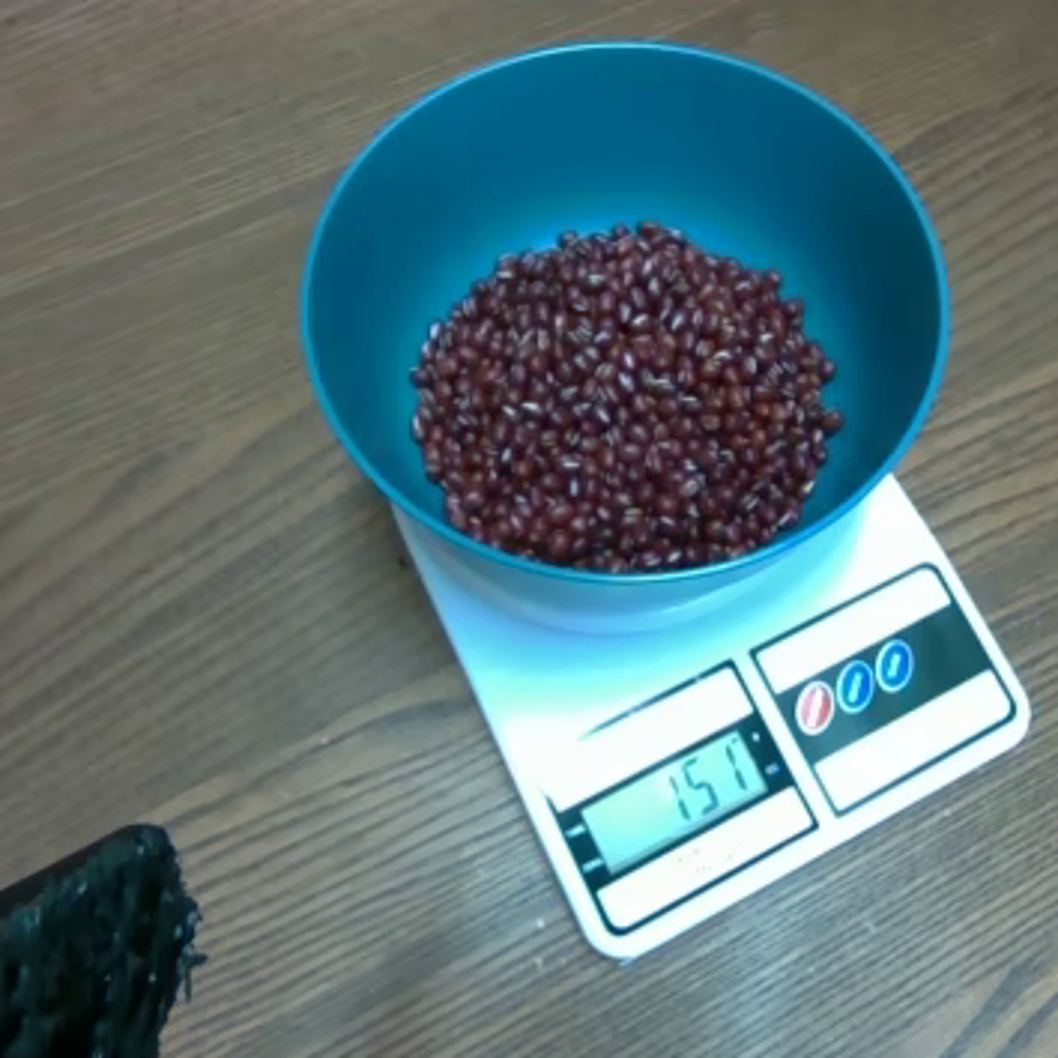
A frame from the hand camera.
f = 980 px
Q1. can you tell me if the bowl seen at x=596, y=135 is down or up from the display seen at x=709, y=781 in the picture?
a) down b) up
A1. b) up

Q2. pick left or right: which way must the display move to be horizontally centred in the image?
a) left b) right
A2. a) left

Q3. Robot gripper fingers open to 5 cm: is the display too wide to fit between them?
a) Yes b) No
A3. b) No

